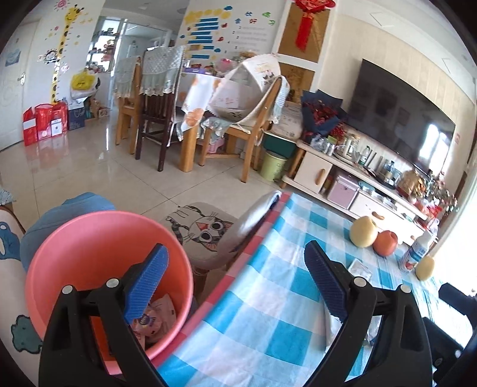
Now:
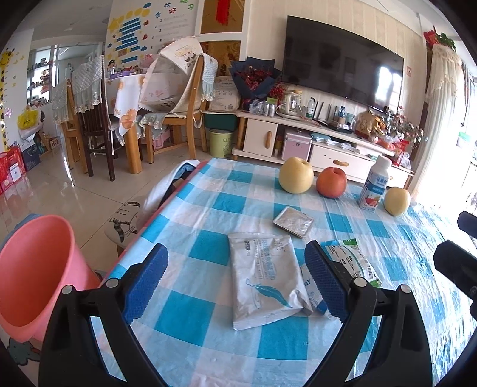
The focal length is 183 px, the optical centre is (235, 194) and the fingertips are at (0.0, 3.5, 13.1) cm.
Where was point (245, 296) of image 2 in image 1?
[335, 328]
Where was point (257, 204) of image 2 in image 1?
[334, 251]
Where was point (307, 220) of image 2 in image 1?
[368, 273]
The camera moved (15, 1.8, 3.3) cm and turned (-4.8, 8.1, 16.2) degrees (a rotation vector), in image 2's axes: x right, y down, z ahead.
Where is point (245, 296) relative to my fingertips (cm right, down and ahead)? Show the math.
Match in image 1: (335, 328)
Lens distortion: too large to triangulate
Depth ≈ 18.3 cm
Right of the camera ≈ 1.1 cm
Down from the camera ≈ 11.4 cm
From the fingertips = (right, down, depth) - fingertips = (1.1, 11.4, 18.3) - (0.0, 3.5, 13.1) = (1.1, 7.9, 5.2) cm
Between the fingers? no
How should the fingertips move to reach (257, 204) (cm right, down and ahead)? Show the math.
Match in image 1: (334, 251)
Lens distortion: too large to triangulate
Depth ≈ 35.4 cm
Right of the camera ≈ 4.2 cm
Down from the camera ≈ 2.1 cm
From the fingertips = (right, down, depth) - fingertips = (4.2, 2.1, 35.4) - (0.0, 3.5, 13.1) = (4.2, -1.4, 22.3) cm
Between the fingers? no
